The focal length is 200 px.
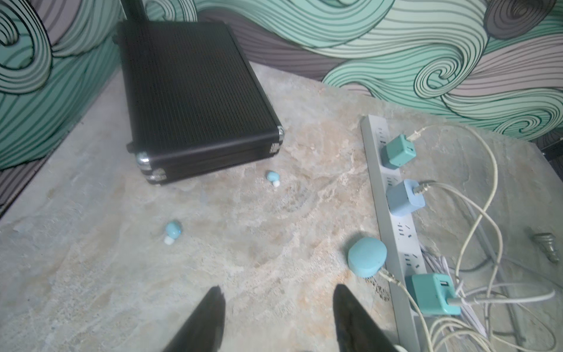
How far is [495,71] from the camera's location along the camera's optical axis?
0.487 meters

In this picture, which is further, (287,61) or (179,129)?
(287,61)

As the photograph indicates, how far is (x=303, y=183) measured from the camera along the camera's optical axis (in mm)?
353

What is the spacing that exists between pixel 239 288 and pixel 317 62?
1.650 ft

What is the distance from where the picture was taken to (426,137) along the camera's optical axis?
503mm

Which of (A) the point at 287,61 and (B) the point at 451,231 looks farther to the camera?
(A) the point at 287,61

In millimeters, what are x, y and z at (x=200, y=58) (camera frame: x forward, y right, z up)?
(361, -148, 200)

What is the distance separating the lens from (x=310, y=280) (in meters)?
0.275

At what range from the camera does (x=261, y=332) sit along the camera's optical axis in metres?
0.234

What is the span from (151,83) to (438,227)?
1.793 ft

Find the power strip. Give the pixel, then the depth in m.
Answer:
[400,232], 0.316 m

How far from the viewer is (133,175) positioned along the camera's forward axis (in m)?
0.291

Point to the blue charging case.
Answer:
(367, 256)

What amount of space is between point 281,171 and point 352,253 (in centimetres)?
16.5

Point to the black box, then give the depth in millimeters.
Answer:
(187, 90), 317 millimeters

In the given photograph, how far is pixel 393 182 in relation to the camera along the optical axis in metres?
0.363

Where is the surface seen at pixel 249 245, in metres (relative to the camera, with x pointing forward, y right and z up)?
(0.279, -0.046, -0.093)

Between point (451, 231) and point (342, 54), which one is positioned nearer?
point (451, 231)

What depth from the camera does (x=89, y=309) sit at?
8.33 inches

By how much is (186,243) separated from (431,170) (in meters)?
0.505
